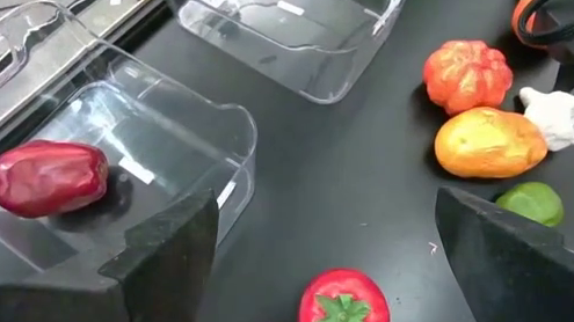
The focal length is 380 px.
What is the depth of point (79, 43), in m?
0.393
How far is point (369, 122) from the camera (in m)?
0.393
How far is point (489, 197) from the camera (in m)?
0.356
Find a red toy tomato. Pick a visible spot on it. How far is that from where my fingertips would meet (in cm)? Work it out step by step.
Where the fingertips would meet: at (330, 202), depth ≈ 11.0 cm
Red toy tomato: at (344, 313), depth ≈ 25.9 cm
Forward = object depth - fingertip depth = 25.9 - 11.0 = 14.9 cm
Right of the fingertips ≈ 2.4 cm
Down from the fingertips ≈ 10.3 cm
Distance = √(forward² + right² + down²) = √(14.9² + 2.4² + 10.3²) = 18.3 cm
